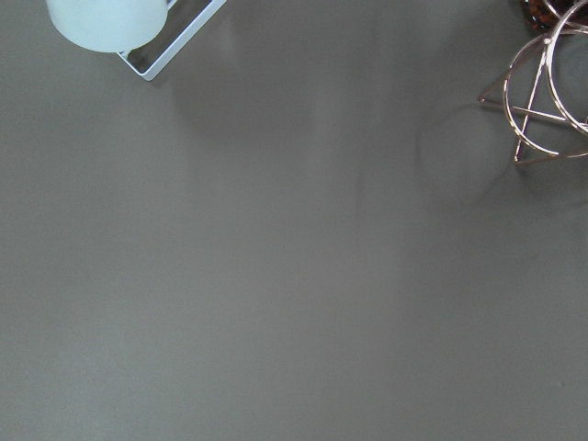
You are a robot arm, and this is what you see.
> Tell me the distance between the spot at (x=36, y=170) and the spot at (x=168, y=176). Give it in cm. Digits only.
12.2
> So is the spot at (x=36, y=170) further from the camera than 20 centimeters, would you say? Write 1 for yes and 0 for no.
1
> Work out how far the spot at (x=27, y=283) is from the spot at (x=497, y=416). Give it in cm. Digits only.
42.5
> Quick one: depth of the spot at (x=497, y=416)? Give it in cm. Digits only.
35.5
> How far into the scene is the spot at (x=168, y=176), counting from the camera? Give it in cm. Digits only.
37.4
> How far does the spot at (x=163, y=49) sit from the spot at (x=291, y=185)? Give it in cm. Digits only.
16.3
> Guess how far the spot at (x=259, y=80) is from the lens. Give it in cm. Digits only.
36.7
